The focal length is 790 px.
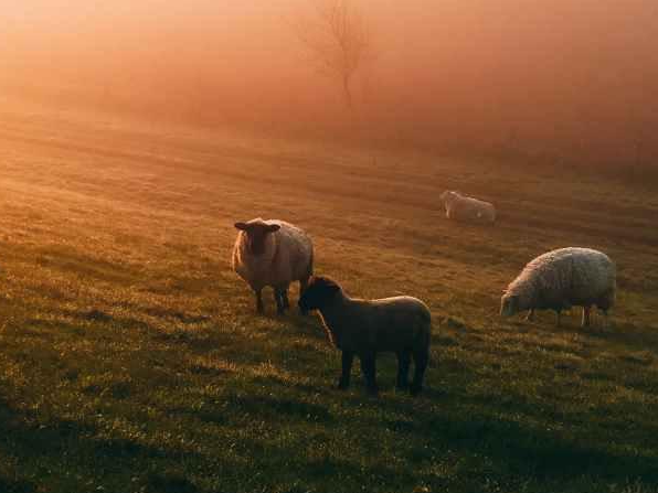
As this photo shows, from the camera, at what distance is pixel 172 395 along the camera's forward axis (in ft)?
40.0

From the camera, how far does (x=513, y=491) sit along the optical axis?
417 inches

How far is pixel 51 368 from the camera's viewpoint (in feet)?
41.1

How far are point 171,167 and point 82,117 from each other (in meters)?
19.7

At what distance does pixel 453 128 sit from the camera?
216ft

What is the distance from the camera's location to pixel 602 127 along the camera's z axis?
68251 mm

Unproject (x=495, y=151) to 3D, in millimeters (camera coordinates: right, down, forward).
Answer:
(12535, -7193, 59351)

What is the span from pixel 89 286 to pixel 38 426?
8.42 m

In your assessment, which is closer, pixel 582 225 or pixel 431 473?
pixel 431 473

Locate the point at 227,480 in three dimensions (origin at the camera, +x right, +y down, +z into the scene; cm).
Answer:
(-124, 286, 967)

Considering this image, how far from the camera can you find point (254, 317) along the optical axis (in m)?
17.8

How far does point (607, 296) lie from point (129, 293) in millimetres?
13783

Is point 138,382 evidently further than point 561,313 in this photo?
No

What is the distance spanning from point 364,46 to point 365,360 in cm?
6456

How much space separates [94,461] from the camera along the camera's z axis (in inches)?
379

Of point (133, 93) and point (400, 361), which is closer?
point (400, 361)

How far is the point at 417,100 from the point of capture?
74906 mm

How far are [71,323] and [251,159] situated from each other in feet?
123

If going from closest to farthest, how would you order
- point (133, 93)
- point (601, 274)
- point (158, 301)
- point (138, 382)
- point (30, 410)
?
point (30, 410) → point (138, 382) → point (158, 301) → point (601, 274) → point (133, 93)

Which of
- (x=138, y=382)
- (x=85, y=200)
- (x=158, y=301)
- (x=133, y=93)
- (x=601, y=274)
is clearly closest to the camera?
(x=138, y=382)

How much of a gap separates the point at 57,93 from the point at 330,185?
129ft

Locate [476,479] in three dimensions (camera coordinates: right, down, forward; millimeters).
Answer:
(2005, 3170, 10785)

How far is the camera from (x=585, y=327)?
76.0 feet
